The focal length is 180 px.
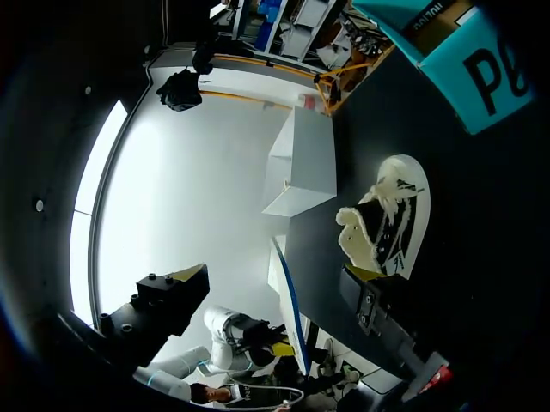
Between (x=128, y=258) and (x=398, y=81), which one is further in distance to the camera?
(x=128, y=258)

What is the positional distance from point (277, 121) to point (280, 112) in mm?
143

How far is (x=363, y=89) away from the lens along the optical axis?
0.384 metres

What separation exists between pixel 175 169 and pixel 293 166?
5.044 feet

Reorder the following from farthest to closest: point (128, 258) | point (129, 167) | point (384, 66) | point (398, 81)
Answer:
point (129, 167) → point (128, 258) → point (384, 66) → point (398, 81)

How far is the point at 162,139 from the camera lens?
1.586 m

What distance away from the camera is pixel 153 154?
5.043 feet

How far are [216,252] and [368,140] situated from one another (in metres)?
1.520

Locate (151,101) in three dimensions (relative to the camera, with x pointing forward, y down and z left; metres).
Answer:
(1.617, -1.309, 1.584)

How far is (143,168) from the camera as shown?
1.486 metres

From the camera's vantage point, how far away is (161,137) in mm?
1583

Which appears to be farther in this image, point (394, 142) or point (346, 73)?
point (346, 73)

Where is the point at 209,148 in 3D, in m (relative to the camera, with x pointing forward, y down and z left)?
(1.693, -0.574, 0.680)

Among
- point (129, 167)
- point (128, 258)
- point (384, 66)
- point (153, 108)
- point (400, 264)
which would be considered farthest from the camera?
point (153, 108)

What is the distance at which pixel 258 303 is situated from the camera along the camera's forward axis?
1538 mm

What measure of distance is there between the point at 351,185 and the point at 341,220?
0.221 m

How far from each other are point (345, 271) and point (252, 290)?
5.447 feet

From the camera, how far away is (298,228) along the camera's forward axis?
0.722 meters

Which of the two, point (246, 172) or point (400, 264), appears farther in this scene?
point (246, 172)

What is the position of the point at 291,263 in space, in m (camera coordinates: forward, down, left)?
(0.733, 0.250, -0.065)

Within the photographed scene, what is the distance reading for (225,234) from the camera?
159.7cm

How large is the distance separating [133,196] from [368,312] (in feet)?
6.601

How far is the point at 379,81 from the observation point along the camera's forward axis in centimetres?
31.9
